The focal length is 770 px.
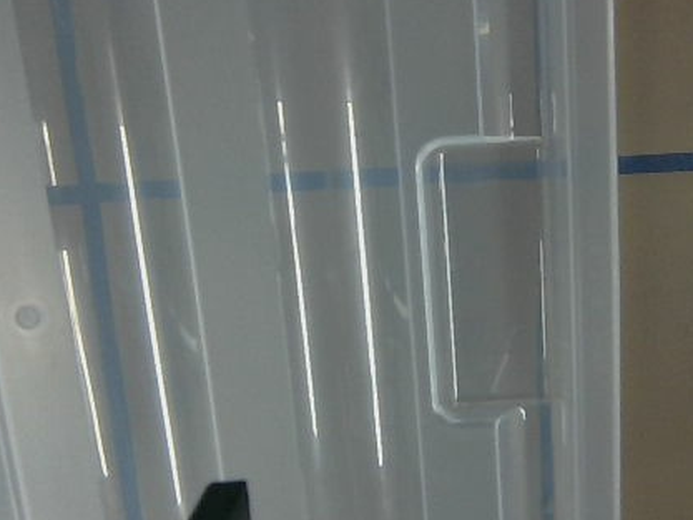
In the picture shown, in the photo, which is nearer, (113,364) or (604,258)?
(604,258)

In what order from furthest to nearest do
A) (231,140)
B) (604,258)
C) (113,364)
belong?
(113,364) > (231,140) > (604,258)

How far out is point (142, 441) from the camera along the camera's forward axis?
45.1cm

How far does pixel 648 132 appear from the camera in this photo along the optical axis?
1.282 ft

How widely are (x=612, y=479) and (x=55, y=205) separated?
0.31 metres

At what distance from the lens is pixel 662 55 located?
37.9 centimetres

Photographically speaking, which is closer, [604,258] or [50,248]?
[604,258]

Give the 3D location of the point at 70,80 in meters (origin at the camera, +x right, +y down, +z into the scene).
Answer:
(-0.137, -0.090, 0.397)

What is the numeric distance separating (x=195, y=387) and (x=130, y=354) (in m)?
0.04

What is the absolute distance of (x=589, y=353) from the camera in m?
0.22

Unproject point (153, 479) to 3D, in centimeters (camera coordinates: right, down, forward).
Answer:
(-10.8, 12.4, 45.8)

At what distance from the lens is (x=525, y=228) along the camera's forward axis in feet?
1.31

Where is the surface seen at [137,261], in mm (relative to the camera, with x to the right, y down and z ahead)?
(-110, 0, 422)

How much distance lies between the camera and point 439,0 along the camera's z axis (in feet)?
1.24

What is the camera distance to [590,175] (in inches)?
8.10

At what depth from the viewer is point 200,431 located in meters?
0.45

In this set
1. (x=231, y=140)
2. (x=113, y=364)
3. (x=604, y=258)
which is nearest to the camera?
(x=604, y=258)

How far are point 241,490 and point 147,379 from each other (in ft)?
1.01

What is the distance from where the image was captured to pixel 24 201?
0.41m

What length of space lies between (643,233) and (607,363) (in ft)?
0.69

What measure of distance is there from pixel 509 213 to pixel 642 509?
0.667 feet

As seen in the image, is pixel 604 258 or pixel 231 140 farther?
pixel 231 140
